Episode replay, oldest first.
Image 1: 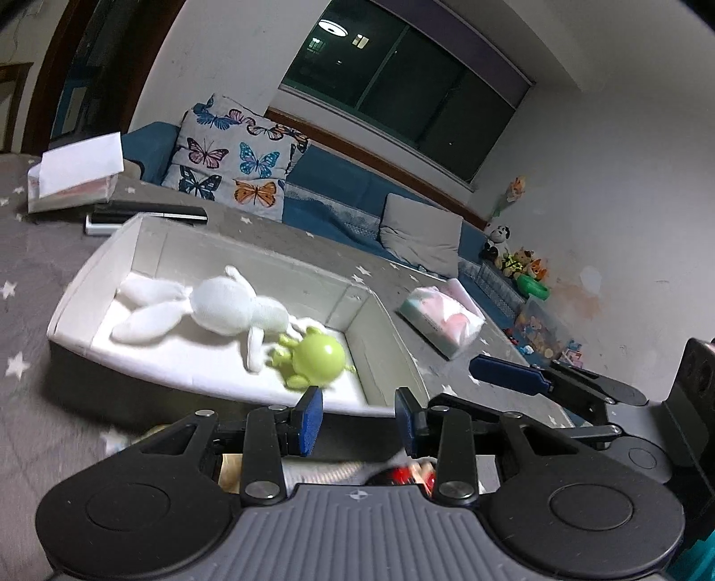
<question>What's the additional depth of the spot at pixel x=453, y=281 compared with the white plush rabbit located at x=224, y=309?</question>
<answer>30.5 centimetres</answer>
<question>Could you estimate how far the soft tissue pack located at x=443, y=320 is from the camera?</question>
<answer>50.2 centimetres</answer>
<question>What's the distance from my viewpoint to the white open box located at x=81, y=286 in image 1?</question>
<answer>16.5 centimetres</answer>
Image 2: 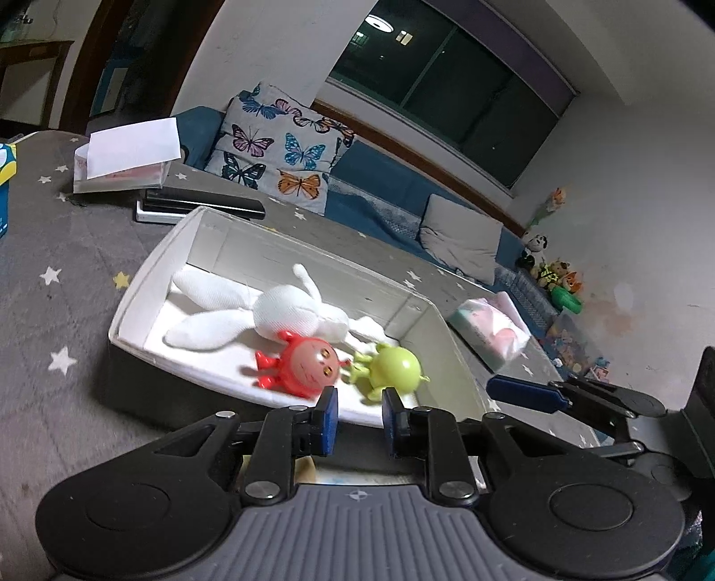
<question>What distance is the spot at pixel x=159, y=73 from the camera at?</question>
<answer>212.7 centimetres</answer>
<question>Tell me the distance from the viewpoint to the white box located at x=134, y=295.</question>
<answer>16.7 centimetres</answer>
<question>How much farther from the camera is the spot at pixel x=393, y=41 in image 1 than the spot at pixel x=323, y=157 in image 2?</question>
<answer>48.8 centimetres</answer>
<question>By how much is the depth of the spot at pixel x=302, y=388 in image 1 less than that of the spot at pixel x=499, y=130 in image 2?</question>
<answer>219.2 centimetres</answer>
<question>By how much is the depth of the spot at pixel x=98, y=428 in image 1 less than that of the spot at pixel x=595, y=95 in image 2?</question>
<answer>185.8 centimetres</answer>
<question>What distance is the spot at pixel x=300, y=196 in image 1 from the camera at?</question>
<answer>184.2 centimetres</answer>
